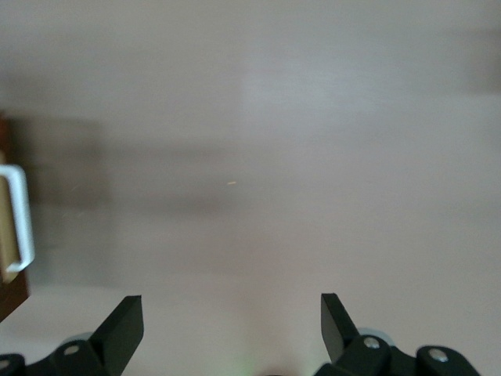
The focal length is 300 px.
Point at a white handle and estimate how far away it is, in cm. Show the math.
Location: (12, 172)
Opposite edges: (14, 165), (21, 270)
Size in the image = √((21 - 14)² + (270 - 165)²) = 105 px
Real size ≈ 16.6 cm
Depth = focal length × real size / size in the image = 300 × 16.6 / 105 = 47.4 cm
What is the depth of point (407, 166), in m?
0.561
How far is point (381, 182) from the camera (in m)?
0.570
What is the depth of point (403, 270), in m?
0.610
